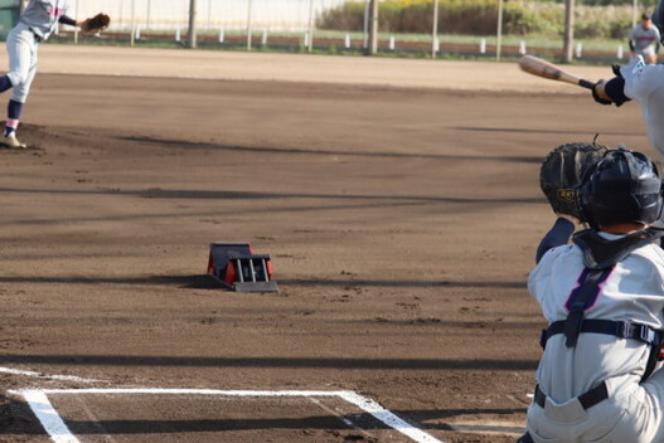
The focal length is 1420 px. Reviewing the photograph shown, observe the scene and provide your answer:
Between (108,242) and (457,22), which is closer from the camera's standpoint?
(108,242)

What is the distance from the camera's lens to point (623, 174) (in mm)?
4861

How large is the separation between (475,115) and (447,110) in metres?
1.00

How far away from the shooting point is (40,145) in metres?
17.7

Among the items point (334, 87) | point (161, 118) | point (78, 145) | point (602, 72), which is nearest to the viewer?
point (78, 145)

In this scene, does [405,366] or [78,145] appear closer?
[405,366]

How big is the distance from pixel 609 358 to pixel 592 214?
0.51 meters

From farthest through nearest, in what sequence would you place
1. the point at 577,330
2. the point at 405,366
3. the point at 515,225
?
the point at 515,225, the point at 405,366, the point at 577,330

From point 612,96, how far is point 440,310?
311cm

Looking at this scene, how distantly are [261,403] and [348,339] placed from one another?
62.5 inches

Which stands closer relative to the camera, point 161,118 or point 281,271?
point 281,271

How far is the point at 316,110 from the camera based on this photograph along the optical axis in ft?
81.6

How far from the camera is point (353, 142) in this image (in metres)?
19.8

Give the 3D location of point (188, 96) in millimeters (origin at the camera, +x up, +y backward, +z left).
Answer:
(2362, -26840, 2699)

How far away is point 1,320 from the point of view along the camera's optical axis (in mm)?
8467

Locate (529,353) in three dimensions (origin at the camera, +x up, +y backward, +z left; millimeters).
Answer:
(-757, -8089, -1135)

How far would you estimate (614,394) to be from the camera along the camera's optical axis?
188 inches

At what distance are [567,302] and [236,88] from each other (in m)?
24.8

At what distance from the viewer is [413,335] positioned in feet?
27.7

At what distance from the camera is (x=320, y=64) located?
39.0 meters

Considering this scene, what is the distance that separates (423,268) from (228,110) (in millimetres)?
13812

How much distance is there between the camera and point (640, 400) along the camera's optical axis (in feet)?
15.8

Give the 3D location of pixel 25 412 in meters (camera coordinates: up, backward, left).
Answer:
(-0.85, -6.42, 1.36)
